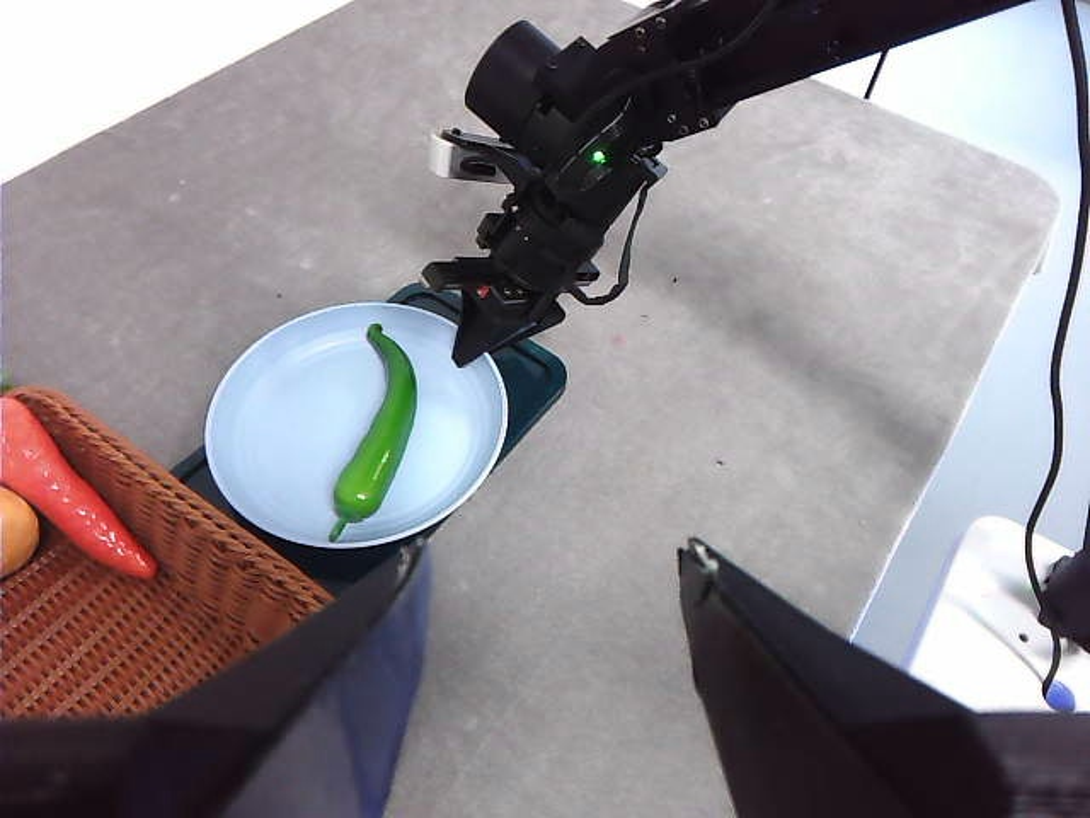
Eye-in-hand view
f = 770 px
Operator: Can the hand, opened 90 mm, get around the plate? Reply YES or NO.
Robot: NO
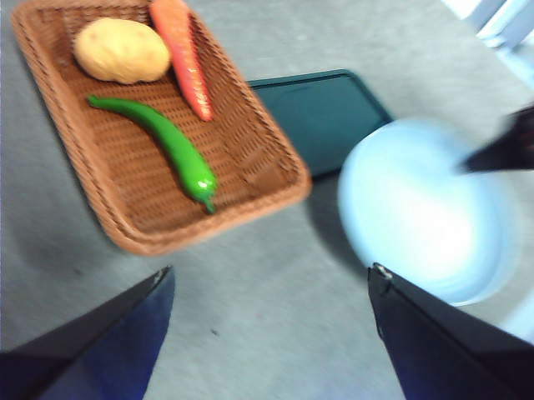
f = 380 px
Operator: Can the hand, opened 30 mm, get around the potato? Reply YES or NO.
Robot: NO
